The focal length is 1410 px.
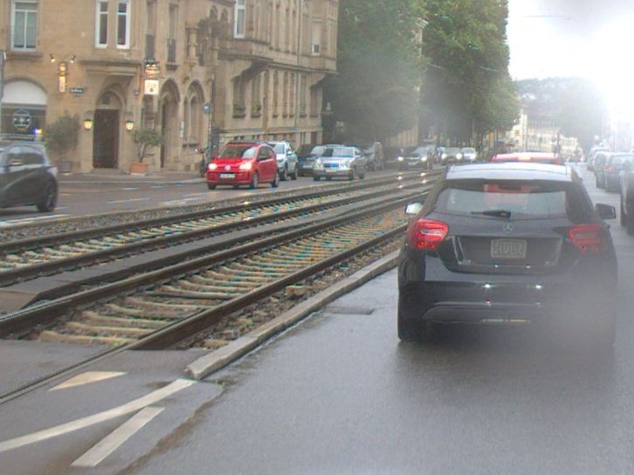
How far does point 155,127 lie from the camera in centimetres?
5990

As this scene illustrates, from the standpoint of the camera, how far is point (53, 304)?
14354 millimetres

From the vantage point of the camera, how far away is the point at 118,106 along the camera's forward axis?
55526 millimetres

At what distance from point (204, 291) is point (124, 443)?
8.99 m

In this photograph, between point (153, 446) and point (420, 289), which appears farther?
point (420, 289)

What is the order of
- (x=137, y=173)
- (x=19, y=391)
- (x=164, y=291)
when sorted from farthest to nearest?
1. (x=137, y=173)
2. (x=164, y=291)
3. (x=19, y=391)

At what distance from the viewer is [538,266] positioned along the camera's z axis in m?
10.5

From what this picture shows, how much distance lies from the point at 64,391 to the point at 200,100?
57011mm

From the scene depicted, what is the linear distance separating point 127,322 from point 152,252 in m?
7.61

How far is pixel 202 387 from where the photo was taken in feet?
30.2

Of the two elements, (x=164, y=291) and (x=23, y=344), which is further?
(x=164, y=291)

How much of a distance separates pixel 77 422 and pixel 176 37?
5336cm

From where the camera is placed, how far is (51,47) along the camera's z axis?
54.4m

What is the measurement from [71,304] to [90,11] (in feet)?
137

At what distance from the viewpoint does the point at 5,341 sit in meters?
10.8

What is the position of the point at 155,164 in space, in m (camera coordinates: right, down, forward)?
(-6.51, -2.84, 58.32)

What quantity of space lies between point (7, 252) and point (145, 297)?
4883 millimetres

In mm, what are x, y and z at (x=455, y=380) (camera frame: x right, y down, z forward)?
(952, 943, 9730)

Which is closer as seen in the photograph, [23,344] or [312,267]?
[23,344]

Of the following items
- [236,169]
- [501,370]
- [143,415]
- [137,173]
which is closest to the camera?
[143,415]

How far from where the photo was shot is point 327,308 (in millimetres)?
13795

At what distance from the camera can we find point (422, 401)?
8.79 m

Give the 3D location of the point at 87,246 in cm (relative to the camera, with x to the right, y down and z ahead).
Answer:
(-350, 12, 2233)
